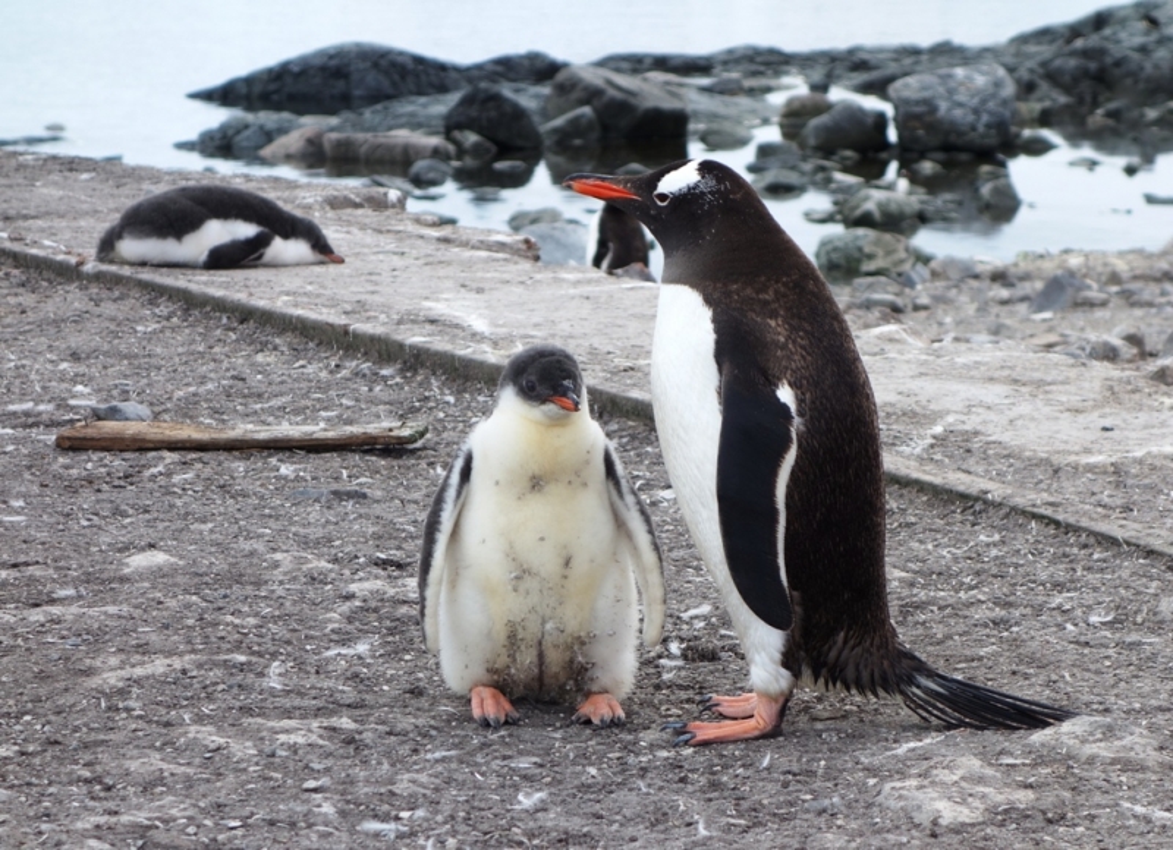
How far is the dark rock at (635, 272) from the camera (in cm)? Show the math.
Edge pixels: (609, 273), (656, 280)
Actual size ≈ 32.5 cm
Size in the image = √((656 - 609)² + (280 - 273)²) = 48 px
Focal length ≈ 1440 px
Distance = focal length × actual size / size in the image = 1440 × 32.5 / 48 = 975.0 cm
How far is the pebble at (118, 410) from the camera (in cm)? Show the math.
Edge pixels: (90, 410), (152, 412)
Actual size ≈ 23.8 cm
Size in the image = √((152 - 90)² + (412 - 410)²) = 62 px
Distance = focal length × actual size / size in the image = 1440 × 23.8 / 62 = 552.8 cm
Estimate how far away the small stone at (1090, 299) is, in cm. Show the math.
Edge pixels: (1074, 298), (1110, 298)
Actual size ≈ 27.8 cm
Size in the image = 1110 - 1074 = 36 px
Distance = focal length × actual size / size in the image = 1440 × 27.8 / 36 = 1112.0 cm
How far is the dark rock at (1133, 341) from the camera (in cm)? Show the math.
Edge pixels: (1115, 328), (1147, 356)
Actual size ≈ 27.0 cm
Size in the image = √((1147 - 1115)² + (356 - 328)²) = 43 px
Distance = focal length × actual size / size in the image = 1440 × 27.0 / 43 = 904.2 cm
